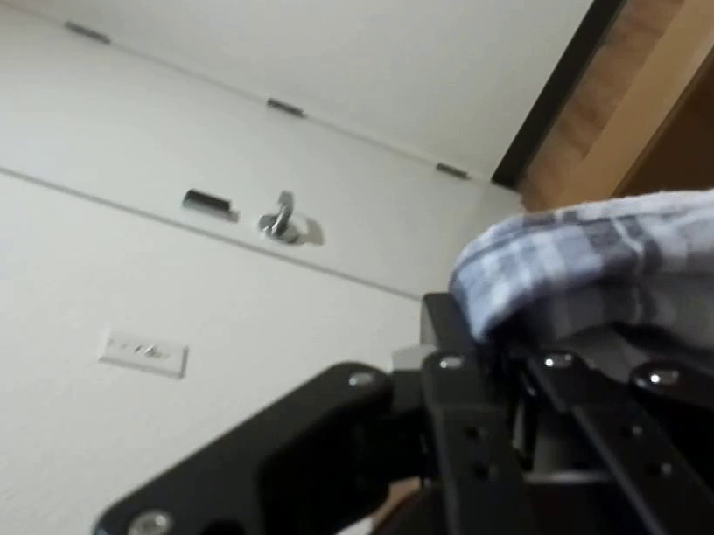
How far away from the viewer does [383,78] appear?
75.38 inches

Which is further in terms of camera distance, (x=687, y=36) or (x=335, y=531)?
(x=687, y=36)

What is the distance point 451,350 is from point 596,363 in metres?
0.04

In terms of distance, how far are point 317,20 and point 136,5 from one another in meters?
0.48

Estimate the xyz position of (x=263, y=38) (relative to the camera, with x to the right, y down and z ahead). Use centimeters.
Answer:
(-26.1, -64.0, 179.9)

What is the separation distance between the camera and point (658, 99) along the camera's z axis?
782 millimetres

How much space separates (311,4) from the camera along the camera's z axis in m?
1.77

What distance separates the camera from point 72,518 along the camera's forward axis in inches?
22.83

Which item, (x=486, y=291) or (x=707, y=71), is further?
(x=707, y=71)

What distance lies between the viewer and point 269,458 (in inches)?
3.84

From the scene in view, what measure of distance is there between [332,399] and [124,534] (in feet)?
0.14

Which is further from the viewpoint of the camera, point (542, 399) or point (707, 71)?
point (707, 71)

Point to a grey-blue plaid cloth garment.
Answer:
(682, 264)

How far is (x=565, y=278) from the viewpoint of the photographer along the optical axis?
13.8 centimetres

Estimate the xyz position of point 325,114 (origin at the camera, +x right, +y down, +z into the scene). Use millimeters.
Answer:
(-94, -463, 1948)

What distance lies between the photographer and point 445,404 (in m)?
0.11

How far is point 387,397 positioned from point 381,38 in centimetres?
185.8

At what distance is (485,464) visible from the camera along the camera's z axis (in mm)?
91
